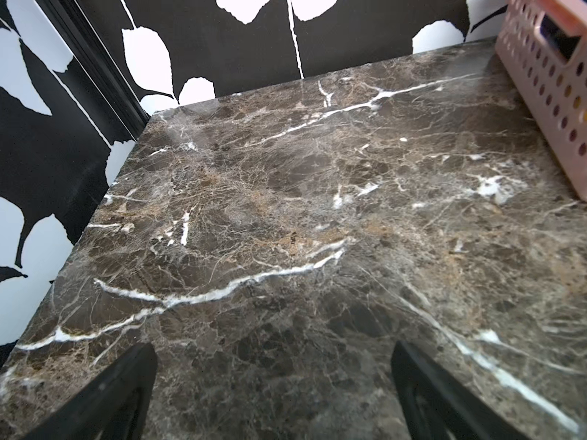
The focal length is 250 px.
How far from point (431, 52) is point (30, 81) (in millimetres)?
511

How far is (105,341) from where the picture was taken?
17.9cm

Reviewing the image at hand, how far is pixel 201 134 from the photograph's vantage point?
33.3 cm

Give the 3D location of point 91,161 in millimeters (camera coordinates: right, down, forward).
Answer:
(-293, -80, 330)

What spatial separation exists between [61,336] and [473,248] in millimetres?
319

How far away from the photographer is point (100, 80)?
1.132 feet

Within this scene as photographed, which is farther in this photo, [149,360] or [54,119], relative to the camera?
[54,119]

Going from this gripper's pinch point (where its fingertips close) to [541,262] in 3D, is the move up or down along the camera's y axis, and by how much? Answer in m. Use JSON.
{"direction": "up", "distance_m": 0.024}

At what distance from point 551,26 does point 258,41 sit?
30.3 cm

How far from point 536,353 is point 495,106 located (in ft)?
0.732

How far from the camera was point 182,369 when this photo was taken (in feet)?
0.525

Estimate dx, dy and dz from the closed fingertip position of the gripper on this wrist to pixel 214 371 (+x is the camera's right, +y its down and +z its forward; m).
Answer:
(-0.043, 0.043, 0.061)

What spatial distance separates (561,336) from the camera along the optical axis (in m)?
0.146

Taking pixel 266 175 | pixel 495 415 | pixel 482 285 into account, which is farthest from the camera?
pixel 266 175

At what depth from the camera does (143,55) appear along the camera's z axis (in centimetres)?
34.5

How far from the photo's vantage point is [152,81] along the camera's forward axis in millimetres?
370

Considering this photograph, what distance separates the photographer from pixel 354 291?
0.574ft

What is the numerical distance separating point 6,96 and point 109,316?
0.860ft

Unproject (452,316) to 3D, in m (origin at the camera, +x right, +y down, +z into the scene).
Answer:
(0.094, 0.054, 0.158)

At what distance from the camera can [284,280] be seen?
0.187m

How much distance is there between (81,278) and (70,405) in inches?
8.41

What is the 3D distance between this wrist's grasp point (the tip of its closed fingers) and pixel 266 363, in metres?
0.070

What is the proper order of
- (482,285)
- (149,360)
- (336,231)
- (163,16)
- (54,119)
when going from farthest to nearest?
(163,16) > (54,119) > (336,231) > (482,285) > (149,360)

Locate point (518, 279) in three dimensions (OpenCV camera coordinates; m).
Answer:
(0.137, 0.034, 0.165)

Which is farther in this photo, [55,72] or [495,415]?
[55,72]

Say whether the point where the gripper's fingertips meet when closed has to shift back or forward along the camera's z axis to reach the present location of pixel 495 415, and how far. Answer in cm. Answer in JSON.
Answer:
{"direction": "back", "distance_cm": 2.9}

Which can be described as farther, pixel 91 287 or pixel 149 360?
pixel 91 287
